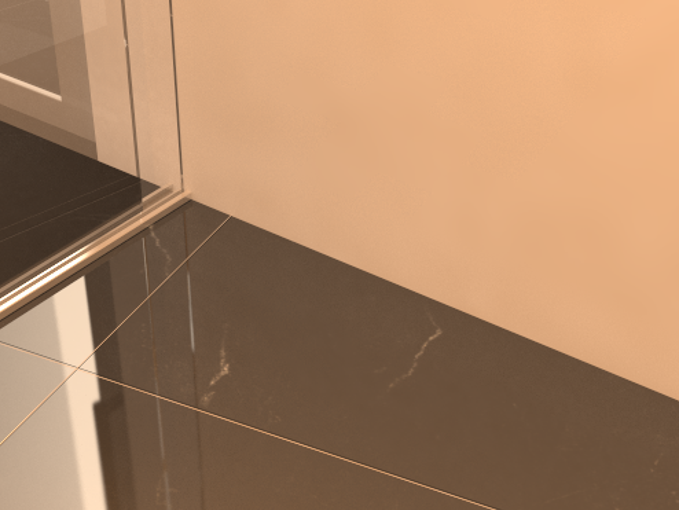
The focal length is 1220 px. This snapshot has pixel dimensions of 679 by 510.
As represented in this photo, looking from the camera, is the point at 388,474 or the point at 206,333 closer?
the point at 388,474

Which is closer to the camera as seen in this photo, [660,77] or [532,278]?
[660,77]

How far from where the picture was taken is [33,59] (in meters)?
2.20

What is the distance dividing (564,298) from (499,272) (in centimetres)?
13

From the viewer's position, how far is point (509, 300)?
7.58ft

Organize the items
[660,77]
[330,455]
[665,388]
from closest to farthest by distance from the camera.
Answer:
[660,77] < [330,455] < [665,388]

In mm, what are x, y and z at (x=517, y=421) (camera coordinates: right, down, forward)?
(310, 290, 2128)

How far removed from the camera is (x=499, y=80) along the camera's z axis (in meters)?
2.10

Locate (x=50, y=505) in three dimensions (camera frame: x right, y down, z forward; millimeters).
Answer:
(-465, 402, 1938)

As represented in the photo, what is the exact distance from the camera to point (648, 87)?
1.94m

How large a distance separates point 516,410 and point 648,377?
0.25 m

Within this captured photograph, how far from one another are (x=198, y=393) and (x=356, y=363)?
0.98 ft

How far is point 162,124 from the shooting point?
2573 mm

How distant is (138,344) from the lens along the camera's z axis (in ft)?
7.50

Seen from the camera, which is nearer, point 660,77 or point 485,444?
point 660,77

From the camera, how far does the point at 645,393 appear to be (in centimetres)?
220

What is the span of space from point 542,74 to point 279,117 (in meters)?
0.61

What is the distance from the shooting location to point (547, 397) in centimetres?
218

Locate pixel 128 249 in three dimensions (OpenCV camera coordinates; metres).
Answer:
(-0.44, -0.01, 2.55)

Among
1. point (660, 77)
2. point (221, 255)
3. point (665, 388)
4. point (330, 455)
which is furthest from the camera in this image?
point (221, 255)

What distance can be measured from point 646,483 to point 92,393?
0.97 metres

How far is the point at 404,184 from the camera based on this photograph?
2333mm

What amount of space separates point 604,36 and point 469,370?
0.66m
